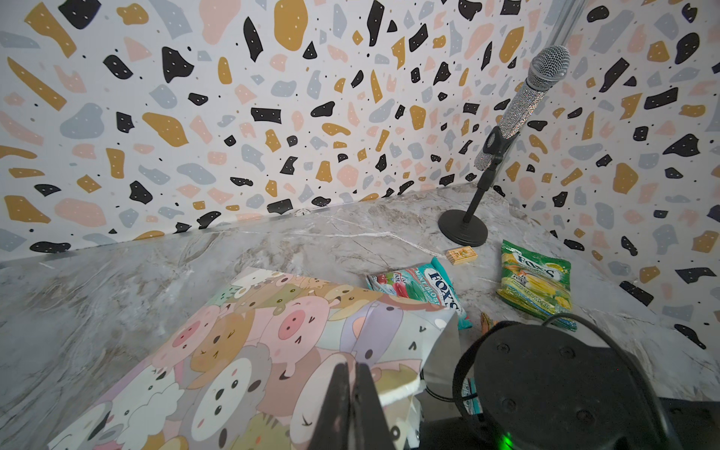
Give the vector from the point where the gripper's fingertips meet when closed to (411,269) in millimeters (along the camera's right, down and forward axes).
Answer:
(104, 4, 375)

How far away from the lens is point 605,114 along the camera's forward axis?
1.847ft

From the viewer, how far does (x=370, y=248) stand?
533 millimetres

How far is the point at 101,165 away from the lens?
15.91 inches

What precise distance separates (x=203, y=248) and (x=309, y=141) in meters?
0.288

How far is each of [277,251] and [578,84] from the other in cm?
77.7

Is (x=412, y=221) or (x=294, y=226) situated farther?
(x=412, y=221)

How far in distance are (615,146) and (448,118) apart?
0.363 metres

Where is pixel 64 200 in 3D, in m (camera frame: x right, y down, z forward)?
(-0.477, -0.058, 0.413)

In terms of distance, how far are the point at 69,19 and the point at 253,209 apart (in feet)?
1.125

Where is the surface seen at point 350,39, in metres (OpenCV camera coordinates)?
(-0.010, -0.324, 0.440)

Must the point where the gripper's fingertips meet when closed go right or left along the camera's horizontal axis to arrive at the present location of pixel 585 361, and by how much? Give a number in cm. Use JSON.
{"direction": "right", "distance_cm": 11.0}

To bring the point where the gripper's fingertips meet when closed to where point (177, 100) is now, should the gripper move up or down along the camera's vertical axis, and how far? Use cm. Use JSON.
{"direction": "up", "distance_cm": 25.3}

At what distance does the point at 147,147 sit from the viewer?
1.365ft

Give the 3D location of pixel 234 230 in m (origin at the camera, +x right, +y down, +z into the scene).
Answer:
(-0.253, -0.015, 0.525)

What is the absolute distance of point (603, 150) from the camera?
57.7 cm

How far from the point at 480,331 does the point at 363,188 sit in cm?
40.4

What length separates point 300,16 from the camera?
1.291 ft

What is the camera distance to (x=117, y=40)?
331 millimetres

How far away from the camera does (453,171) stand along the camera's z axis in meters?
0.760

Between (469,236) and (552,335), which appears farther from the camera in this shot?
(469,236)

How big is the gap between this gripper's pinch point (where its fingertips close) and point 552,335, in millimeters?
110

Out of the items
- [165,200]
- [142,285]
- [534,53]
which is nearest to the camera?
[142,285]

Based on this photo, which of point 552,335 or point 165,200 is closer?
point 552,335

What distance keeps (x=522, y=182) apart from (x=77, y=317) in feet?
3.344

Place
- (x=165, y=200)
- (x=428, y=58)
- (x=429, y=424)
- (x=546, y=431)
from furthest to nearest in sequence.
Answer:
(x=428, y=58) → (x=165, y=200) → (x=429, y=424) → (x=546, y=431)

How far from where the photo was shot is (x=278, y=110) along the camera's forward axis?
46.3 centimetres
